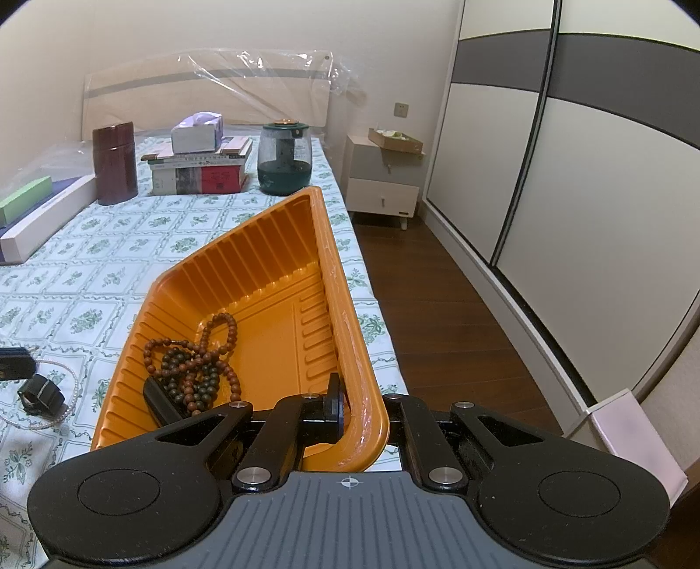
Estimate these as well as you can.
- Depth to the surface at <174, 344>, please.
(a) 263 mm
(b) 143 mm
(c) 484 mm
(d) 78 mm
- a
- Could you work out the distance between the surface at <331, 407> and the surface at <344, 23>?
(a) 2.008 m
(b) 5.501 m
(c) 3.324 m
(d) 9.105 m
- a
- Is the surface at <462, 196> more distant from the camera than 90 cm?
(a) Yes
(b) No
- a
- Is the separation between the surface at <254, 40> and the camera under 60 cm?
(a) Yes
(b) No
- b
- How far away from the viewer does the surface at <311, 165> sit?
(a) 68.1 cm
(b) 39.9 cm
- a
